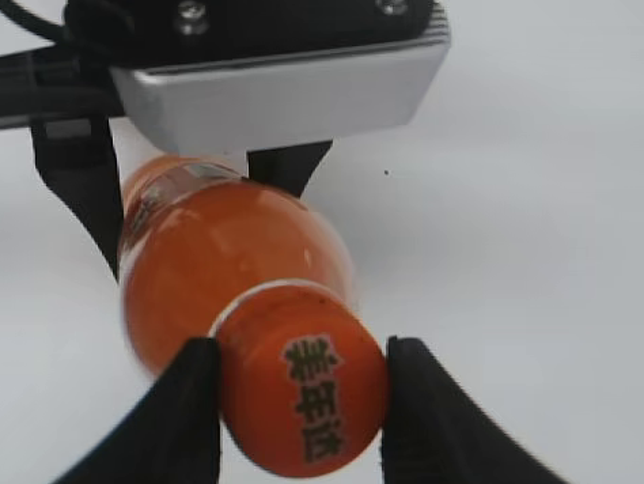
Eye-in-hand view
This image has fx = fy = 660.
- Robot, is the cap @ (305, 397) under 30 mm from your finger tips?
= yes
